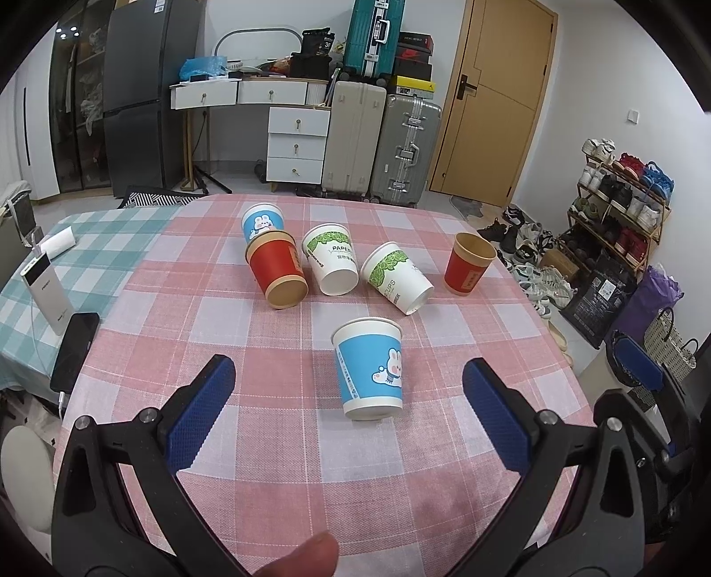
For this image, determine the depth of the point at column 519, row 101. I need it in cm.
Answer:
Approx. 176.2 centimeters
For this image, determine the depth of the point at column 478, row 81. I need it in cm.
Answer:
Approx. 166.9 centimeters
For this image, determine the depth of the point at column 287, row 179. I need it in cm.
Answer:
Approx. 166.3 centimeters
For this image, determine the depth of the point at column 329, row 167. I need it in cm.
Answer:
Approx. 162.1 centimeters
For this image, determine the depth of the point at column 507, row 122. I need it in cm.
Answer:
Approx. 190.1 centimeters
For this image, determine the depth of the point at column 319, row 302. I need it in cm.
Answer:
Approx. 37.5 centimeters
